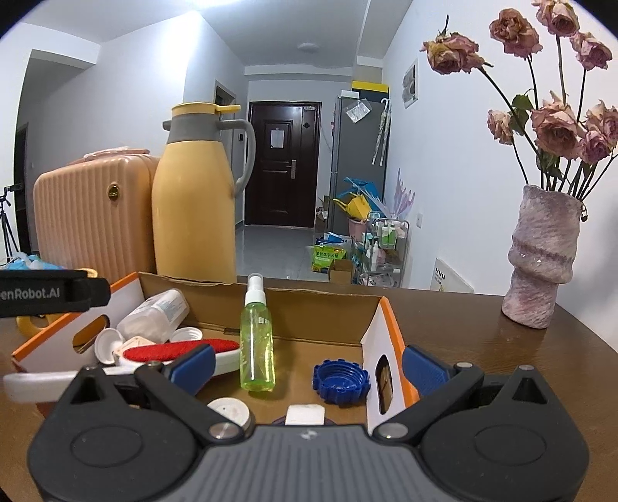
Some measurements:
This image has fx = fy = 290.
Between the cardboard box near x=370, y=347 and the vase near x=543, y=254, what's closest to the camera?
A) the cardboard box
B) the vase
A
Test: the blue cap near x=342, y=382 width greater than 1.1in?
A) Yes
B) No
A
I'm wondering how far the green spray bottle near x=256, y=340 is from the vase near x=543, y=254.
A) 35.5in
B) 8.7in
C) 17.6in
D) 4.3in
C
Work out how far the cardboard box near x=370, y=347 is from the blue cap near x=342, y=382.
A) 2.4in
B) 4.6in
A
